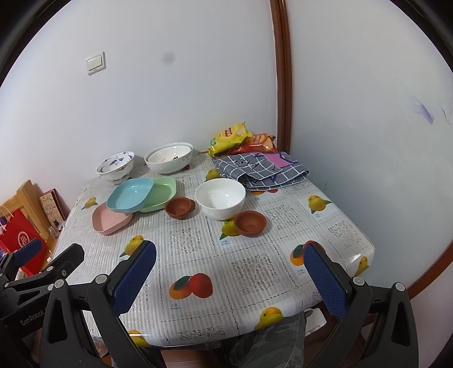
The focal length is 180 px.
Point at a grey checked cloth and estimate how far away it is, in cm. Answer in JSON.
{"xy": [258, 171], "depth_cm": 54.8}
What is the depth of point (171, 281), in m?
0.296
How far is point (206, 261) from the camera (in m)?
0.334
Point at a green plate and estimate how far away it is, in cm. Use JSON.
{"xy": [162, 192], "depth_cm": 53.2}
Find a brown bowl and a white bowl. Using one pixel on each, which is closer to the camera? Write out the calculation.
Brown bowl: at (249, 222), depth ≈ 40.2 cm
White bowl: at (220, 198), depth ≈ 46.3 cm
Compare the depths: 40.2 < 46.3
Answer: brown bowl
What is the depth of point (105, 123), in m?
0.574
